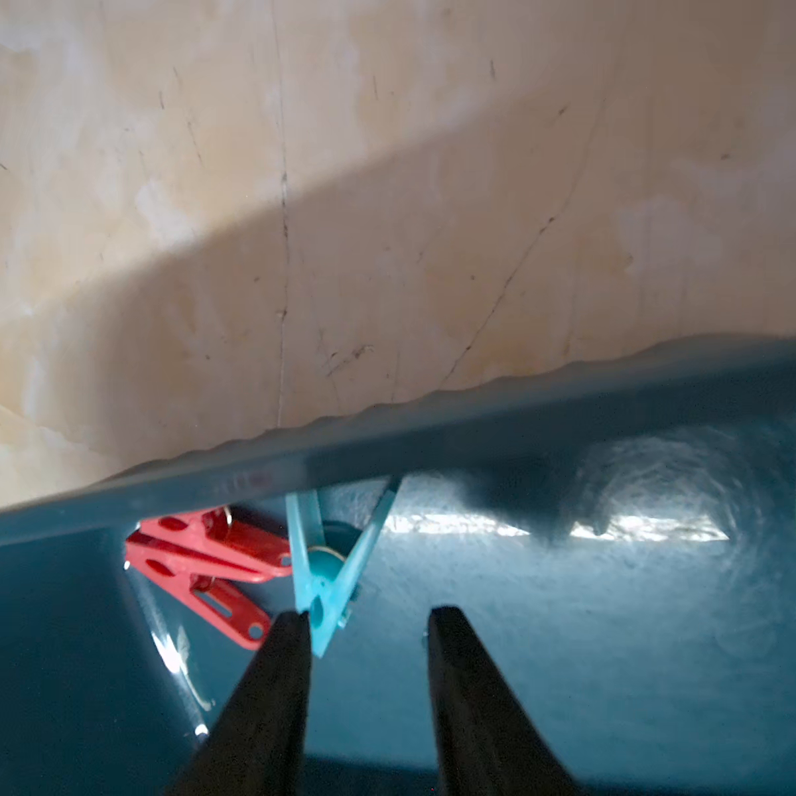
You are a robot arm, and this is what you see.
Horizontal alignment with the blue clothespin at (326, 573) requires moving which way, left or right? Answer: Left
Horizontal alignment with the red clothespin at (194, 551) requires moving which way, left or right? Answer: Left
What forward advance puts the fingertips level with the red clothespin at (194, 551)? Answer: 1.7 inches
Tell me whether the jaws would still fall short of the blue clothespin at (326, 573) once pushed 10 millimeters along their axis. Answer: Yes
